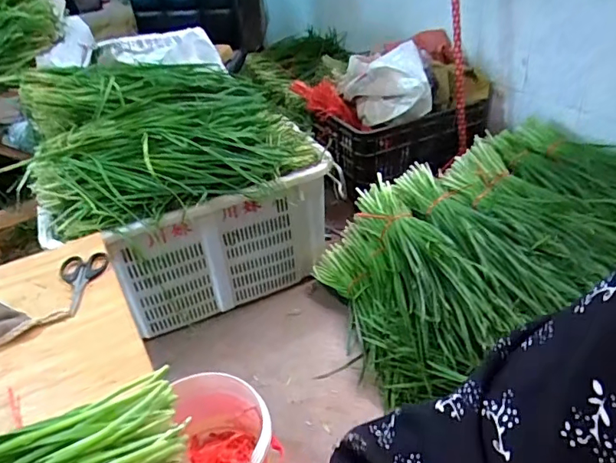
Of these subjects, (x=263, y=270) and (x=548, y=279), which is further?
(x=263, y=270)

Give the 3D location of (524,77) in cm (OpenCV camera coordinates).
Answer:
(86.1, -61.4, 197.6)

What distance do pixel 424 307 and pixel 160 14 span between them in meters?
1.56

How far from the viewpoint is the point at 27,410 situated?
1.661ft

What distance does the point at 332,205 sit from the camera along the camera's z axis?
1.38 metres

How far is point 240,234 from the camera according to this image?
1.24 meters

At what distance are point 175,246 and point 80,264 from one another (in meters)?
0.47

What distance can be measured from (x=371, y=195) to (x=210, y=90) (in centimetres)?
47.8

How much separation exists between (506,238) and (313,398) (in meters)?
0.58

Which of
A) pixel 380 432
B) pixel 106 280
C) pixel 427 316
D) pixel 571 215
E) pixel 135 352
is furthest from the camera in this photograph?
pixel 571 215

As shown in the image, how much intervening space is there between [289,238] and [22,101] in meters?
0.69

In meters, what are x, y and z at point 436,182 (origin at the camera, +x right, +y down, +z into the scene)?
(0.343, -0.130, 1.329)

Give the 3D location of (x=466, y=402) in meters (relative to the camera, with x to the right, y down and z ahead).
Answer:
(0.074, 0.080, 0.233)

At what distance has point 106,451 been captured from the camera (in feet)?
1.34

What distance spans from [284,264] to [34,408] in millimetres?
896

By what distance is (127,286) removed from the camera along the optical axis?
1172 millimetres

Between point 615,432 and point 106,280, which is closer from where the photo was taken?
point 615,432

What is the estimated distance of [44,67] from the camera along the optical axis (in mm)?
1199

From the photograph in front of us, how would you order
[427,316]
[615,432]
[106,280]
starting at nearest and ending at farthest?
[615,432]
[106,280]
[427,316]

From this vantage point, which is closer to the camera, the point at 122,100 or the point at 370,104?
the point at 122,100

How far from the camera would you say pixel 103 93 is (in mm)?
1114

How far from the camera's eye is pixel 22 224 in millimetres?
1687

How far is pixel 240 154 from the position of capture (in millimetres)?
1098
